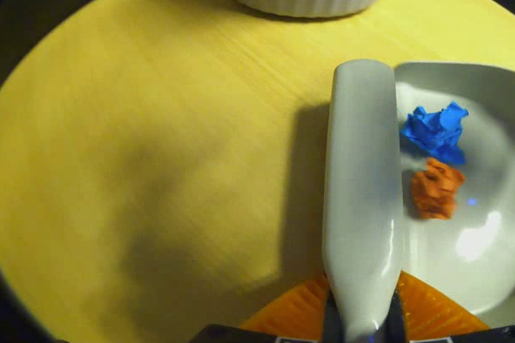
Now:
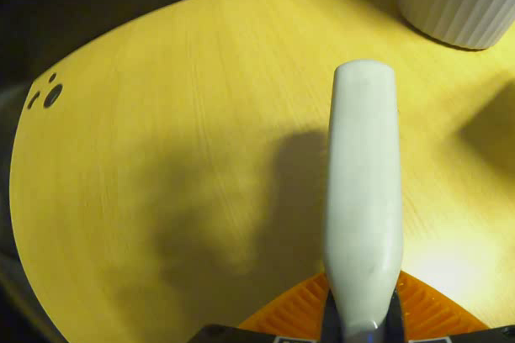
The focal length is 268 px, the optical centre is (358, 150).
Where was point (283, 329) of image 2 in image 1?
on the gripper
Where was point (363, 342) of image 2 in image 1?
on the gripper
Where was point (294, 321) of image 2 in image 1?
on the gripper
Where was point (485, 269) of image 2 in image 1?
out of view
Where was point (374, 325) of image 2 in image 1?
on the gripper
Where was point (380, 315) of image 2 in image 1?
on the gripper
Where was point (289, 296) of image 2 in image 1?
on the gripper
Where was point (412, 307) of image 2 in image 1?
on the gripper
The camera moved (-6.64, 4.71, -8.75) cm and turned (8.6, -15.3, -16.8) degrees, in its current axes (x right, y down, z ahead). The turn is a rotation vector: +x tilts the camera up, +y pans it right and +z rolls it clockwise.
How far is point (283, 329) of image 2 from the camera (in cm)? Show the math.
In image 1: it moves with the camera, so can't triangulate
Depth by eye ≈ 7.5 cm
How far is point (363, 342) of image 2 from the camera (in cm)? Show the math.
In image 1: it moves with the camera, so can't triangulate
Depth by eye ≈ 7.6 cm
